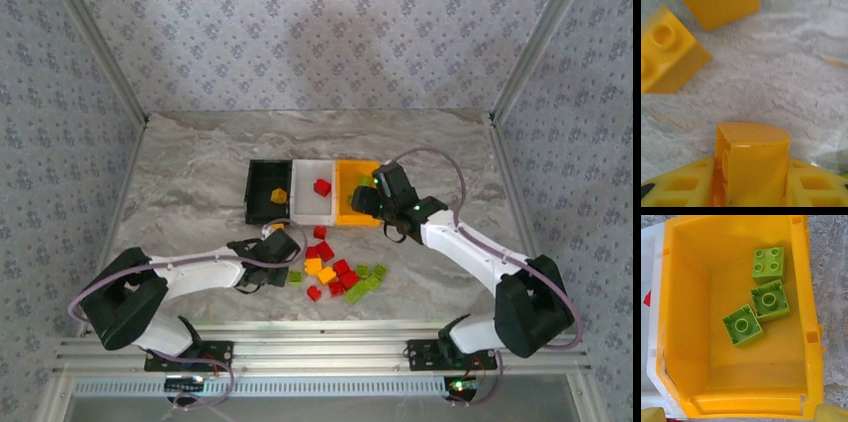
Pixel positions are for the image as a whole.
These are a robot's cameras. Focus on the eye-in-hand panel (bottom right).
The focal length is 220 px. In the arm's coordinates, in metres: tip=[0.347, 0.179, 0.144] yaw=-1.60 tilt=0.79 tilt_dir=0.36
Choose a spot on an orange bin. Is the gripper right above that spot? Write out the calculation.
Orange bin: at (806, 300)
Spot straight below the gripper: (778, 405)
Offset right in the image ≈ 0.030 m
Offset up in the image ≈ 0.069 m
Image right, in the arm's axes = (cos(yaw), sin(yaw)) = (cos(-1.60), sin(-1.60)) = (-0.029, -1.000)
Image up, in the arm's axes = (-sin(yaw), cos(yaw)) = (1.000, -0.029)
Move = offset right · image right + offset up · image up = 0.030 · (-0.029, -1.000) + 0.069 · (1.000, -0.029) = (0.068, -0.032) m
New position = tip + move = (0.347, 0.179) + (0.068, -0.032) = (0.415, 0.147) m
Distance to move = √(0.068² + (-0.032)²) = 0.075 m
Lined up (within 0.02 m)? 0.075 ≥ 0.02, so no
